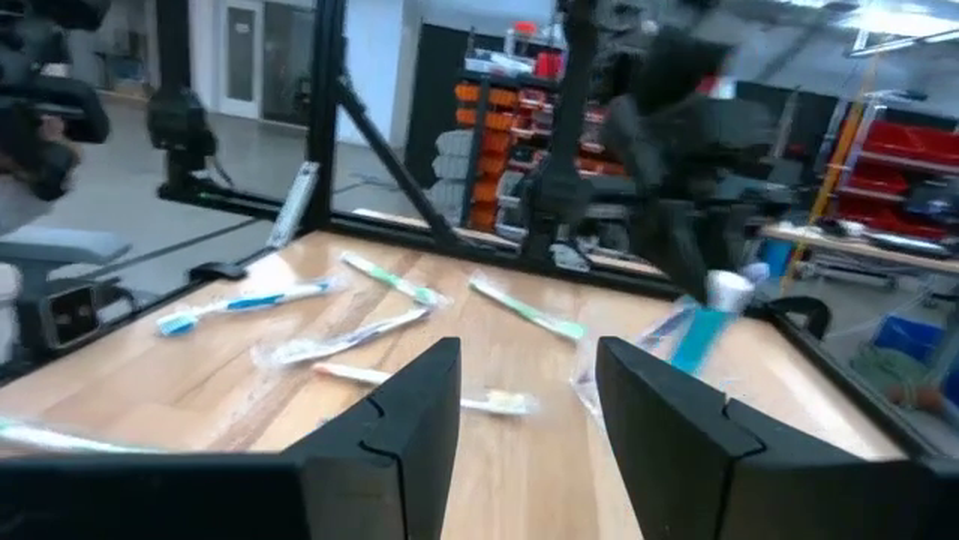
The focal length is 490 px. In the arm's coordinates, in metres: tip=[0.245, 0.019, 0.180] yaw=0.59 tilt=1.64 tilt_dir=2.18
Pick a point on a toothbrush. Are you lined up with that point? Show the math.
Toothbrush: at (174, 324)
Spot straight below the gripper: below the image
Error right in the image: about -0.264 m
Error up in the image: about 0.298 m
Image right, in the arm's axes = (cos(yaw), sin(yaw)) = (cos(0.59), sin(0.59)) = (0.831, 0.556)
Image up, in the arm's axes = (-sin(yaw), cos(yaw)) = (-0.556, 0.831)
Move = error right * image right + error up * image up = -0.264 * (0.831, 0.556) + 0.298 * (-0.556, 0.831) = (-0.385, 0.101) m
Target = tip + move = (0.245, 0.019) + (-0.385, 0.101) = (-0.140, 0.120) m
Length of the move = sqrt((-0.385)^2 + 0.101^2) = 0.398 m
Lined up (within 0.02 m)? 0.398 >= 0.02, so no
